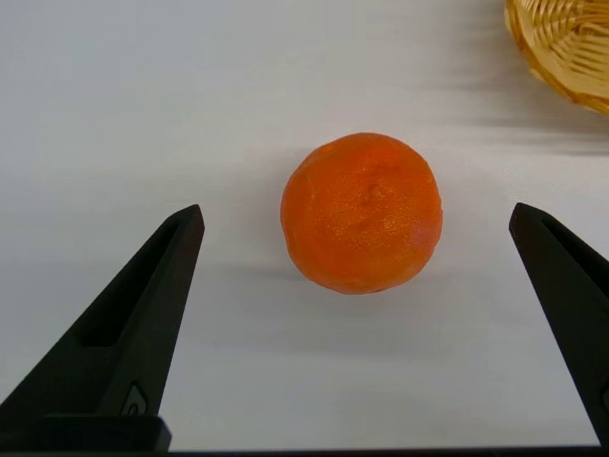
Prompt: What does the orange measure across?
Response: Around 6.9cm, I'd say.

